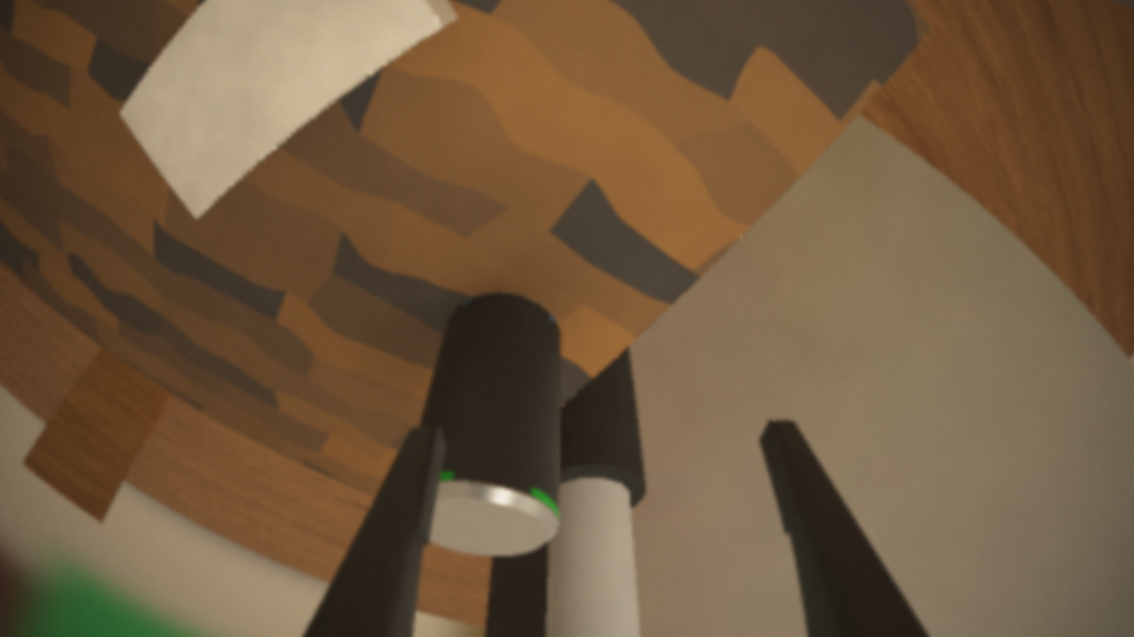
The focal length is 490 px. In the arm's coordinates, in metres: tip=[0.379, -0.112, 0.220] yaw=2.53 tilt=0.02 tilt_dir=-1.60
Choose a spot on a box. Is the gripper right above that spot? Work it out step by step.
Box: pixel (284, 39)
Going straight down, the gripper lands at: (586, 172)
Gap right in the picture ≈ -0.118 m
Gap up in the picture ≈ 0.076 m
Picture right, in the arm's axes = (cos(yaw), sin(yaw)) = (cos(2.53), sin(2.53)) = (-0.819, 0.574)
Picture up, in the arm's axes = (-sin(yaw), cos(yaw)) = (-0.574, -0.819)
Move = gap right · picture right + gap up · picture up = -0.118 · (-0.819, 0.574) + 0.076 · (-0.574, -0.819) = (0.053, -0.130) m
Target = tip + move = (0.379, -0.112) + (0.053, -0.130) = (0.432, -0.242) m
Length of the move = √(0.053² + (-0.130)²) = 0.140 m
Lined up (within 0.02 m)? 0.140 ≥ 0.02, so no
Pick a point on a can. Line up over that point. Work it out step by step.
Can: pixel (498, 426)
Going straight down, the gripper lands at: (586, 172)
Gap right in the picture ≈ -0.036 m
Gap up in the picture ≈ -0.067 m
Picture right, in the arm's axes = (cos(yaw), sin(yaw)) = (cos(2.53), sin(2.53)) = (-0.819, 0.574)
Picture up, in the arm's axes = (-sin(yaw), cos(yaw)) = (-0.574, -0.819)
Move = gap right · picture right + gap up · picture up = -0.036 · (-0.819, 0.574) + (-0.067) · (-0.574, -0.819) = (0.068, 0.034) m
Target = tip + move = (0.379, -0.112) + (0.068, 0.034) = (0.447, -0.078) m
Length of the move = √(0.068² + 0.034²) = 0.076 m
Lined up before the move (within 0.02 m)? 0.076 ≥ 0.02, so no
